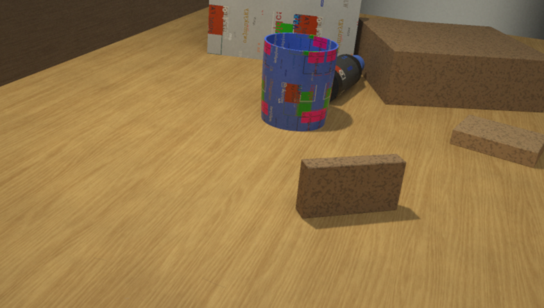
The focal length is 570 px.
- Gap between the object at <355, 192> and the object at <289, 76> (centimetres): 18
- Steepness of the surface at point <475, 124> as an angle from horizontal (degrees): 0
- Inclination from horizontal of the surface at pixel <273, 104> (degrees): 87
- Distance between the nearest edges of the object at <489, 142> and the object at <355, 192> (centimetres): 20
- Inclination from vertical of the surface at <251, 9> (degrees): 0
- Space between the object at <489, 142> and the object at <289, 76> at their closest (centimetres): 16
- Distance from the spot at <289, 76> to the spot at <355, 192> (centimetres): 21
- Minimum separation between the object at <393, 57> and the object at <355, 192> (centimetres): 30
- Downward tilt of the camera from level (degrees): 25
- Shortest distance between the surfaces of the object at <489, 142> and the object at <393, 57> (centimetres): 8
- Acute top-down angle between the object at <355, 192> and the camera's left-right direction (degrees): 18
